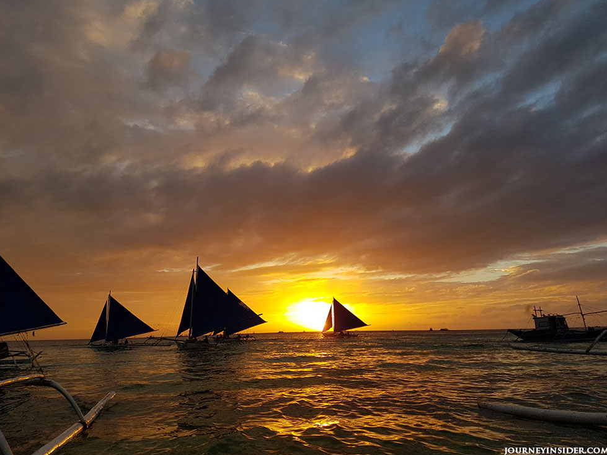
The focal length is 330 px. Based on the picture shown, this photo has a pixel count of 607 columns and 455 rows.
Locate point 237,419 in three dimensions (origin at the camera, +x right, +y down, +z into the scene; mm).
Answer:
(-2332, 6813, 11585)

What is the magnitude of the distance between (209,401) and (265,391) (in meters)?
3.36

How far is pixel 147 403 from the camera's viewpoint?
591 inches

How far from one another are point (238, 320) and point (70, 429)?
4929cm

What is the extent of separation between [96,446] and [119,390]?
10.8 metres

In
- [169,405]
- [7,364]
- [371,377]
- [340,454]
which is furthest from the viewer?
[7,364]

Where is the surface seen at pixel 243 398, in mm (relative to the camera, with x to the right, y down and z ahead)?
(-2812, 8077, 15413)

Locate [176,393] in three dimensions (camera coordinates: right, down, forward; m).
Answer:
(-6.64, 8.76, 17.24)

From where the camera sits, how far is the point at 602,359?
31.7m

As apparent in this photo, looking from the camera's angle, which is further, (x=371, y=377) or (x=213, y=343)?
(x=213, y=343)

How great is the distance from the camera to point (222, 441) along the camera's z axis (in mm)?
9281

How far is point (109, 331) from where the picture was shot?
6834 cm

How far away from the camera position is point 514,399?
13874 mm

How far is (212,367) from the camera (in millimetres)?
30549

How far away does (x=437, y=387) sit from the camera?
56.8ft

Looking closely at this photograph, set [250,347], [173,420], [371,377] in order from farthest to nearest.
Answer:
[250,347], [371,377], [173,420]

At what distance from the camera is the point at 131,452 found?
28.3ft

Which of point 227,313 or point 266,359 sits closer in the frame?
point 266,359

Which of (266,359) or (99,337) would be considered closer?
(266,359)

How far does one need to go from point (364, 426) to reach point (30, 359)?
3297 centimetres

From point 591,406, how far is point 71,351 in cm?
9116

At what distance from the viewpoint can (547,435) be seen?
9.13m

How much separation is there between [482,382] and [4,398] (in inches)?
1064
